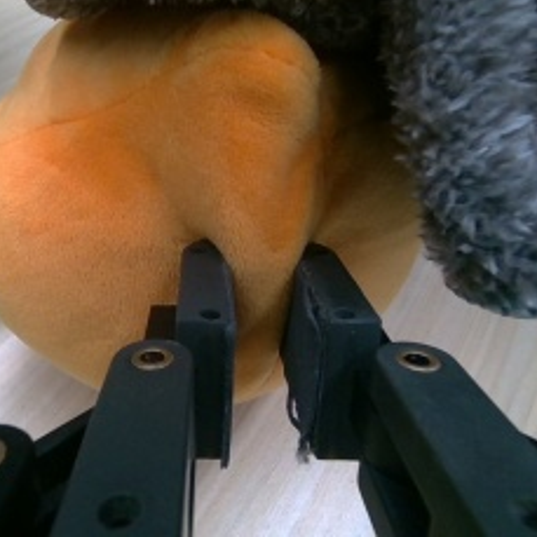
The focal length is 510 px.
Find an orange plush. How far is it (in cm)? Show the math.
Location: (179, 132)
Edge pixels: (7, 323), (357, 66)
Apparent span = √((357 - 7)² + (323 - 66)²) = 434 px
Actual span ≈ 9.9 cm
Depth = focal length · actual span / apparent span = 510 · 9.9 / 434 = 11.6 cm
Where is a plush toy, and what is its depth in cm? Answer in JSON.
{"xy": [226, 99], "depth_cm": 9.7}
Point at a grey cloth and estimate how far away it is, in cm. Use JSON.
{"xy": [498, 59], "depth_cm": 8.7}
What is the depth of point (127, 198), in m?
0.10
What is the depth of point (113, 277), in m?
0.11
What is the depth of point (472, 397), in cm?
6.3
